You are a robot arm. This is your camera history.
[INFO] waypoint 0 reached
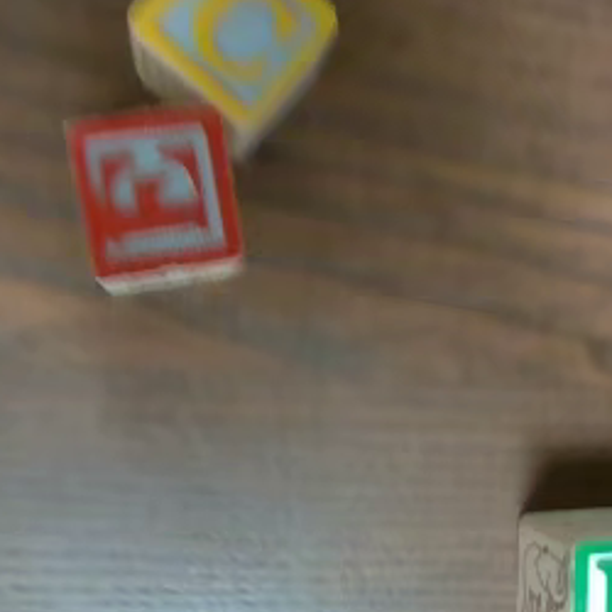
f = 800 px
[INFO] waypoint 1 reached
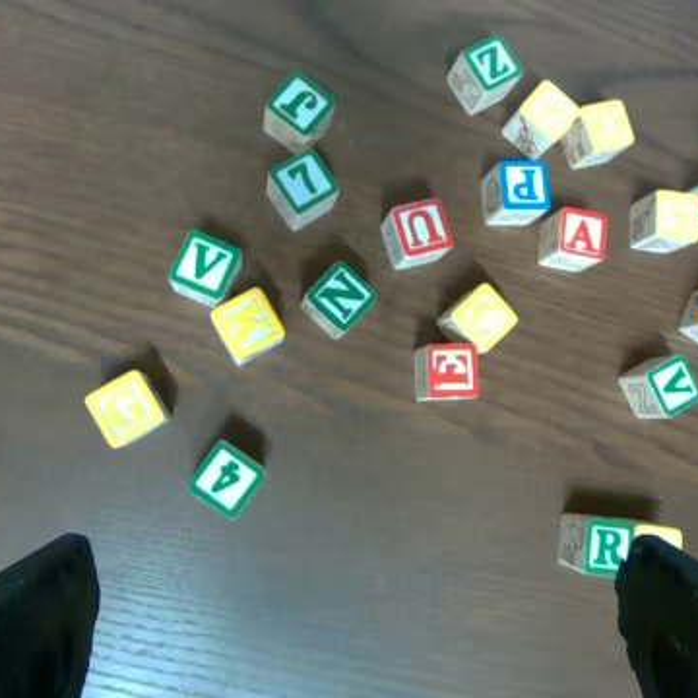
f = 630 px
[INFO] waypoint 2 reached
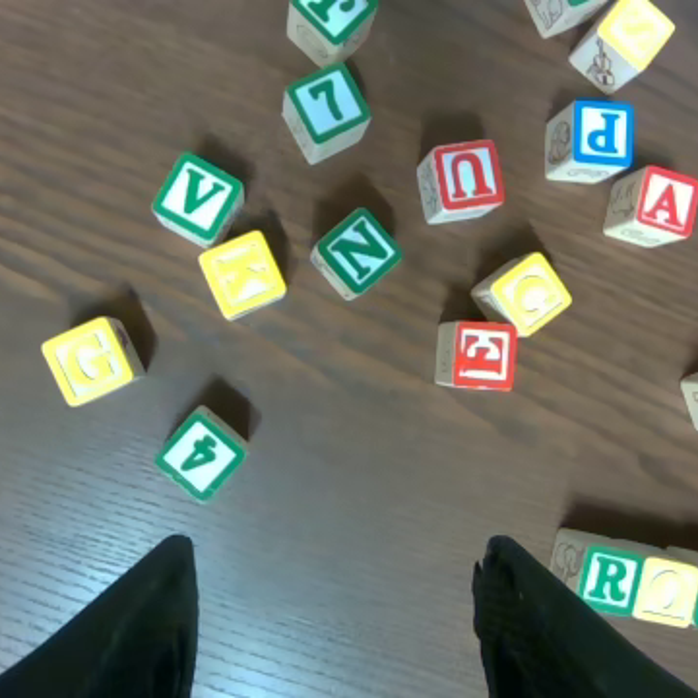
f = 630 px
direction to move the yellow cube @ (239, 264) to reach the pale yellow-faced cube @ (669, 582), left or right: right
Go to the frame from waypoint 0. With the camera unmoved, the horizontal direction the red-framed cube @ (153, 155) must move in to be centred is right.
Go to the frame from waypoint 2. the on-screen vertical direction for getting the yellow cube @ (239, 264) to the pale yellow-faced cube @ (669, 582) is down
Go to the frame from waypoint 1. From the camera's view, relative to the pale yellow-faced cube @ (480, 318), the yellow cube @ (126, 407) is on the left.
